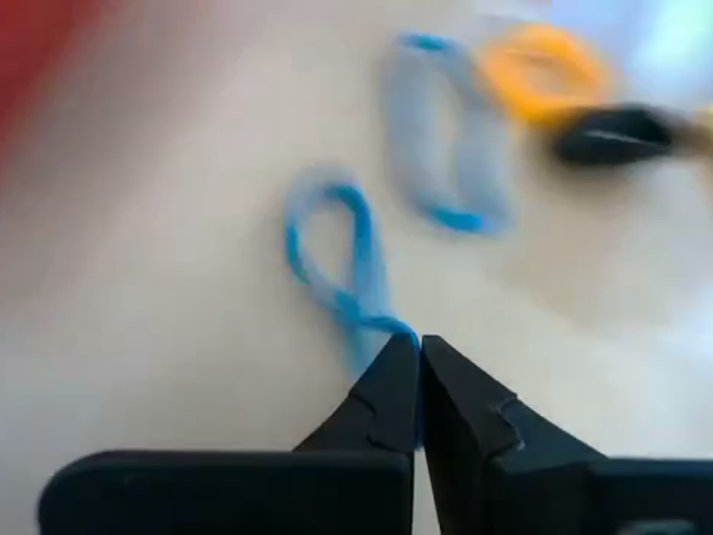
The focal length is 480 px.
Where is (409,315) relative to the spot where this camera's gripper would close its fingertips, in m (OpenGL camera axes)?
(0.002, 0.007, -0.026)

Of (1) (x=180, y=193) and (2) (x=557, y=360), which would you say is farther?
(2) (x=557, y=360)

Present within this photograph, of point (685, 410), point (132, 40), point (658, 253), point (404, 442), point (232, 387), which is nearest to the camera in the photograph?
point (404, 442)

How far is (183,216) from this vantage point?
0.404 ft

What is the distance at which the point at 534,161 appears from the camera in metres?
0.177

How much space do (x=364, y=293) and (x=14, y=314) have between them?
81mm

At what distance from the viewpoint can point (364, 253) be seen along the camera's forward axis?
13.7cm

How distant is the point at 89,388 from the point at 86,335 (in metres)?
0.012

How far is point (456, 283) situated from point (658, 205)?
110 millimetres

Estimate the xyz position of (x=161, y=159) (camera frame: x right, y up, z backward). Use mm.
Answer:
(-51, 28, -127)

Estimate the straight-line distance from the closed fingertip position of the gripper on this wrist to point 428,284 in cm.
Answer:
3.7

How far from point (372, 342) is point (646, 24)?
24.1 centimetres

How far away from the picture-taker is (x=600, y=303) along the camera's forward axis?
0.163 metres

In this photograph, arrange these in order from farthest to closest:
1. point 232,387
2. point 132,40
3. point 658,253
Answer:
point 658,253
point 132,40
point 232,387

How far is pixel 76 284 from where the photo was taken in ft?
0.357

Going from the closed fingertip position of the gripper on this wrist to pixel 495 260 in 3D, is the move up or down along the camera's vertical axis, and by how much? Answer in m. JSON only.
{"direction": "up", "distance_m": 0.022}

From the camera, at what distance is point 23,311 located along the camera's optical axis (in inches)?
4.06

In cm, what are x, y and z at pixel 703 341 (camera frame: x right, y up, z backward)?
(12.9, -2.7, -17.4)

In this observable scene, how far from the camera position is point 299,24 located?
0.528 feet

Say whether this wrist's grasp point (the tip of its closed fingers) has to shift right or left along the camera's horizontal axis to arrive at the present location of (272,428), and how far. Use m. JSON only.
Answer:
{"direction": "left", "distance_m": 0.032}

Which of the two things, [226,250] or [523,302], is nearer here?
[226,250]

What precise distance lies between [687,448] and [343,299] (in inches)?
4.89

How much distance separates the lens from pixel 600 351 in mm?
155

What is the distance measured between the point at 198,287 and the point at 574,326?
117 millimetres

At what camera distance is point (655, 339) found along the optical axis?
0.165 metres

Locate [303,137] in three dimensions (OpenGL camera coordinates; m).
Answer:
(-0.016, 0.039, -0.145)

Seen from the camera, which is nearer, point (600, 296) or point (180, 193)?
point (180, 193)
